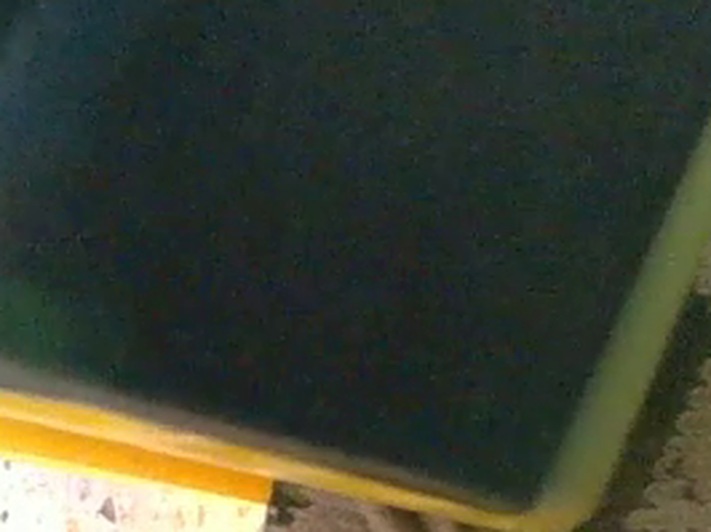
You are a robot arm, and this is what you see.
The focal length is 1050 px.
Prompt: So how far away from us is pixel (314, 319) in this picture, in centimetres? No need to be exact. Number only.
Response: 4

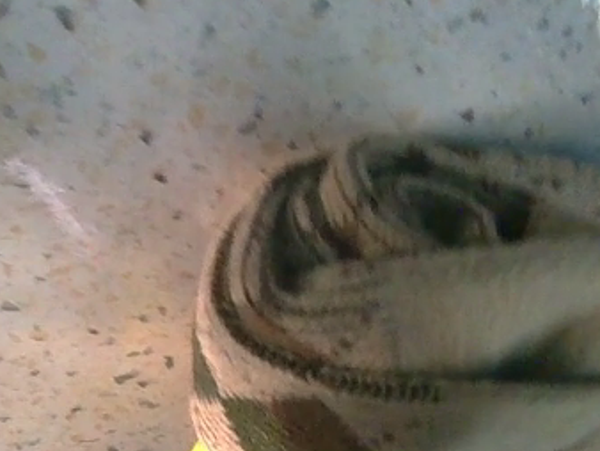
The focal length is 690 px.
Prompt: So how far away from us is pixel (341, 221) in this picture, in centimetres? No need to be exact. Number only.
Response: 11

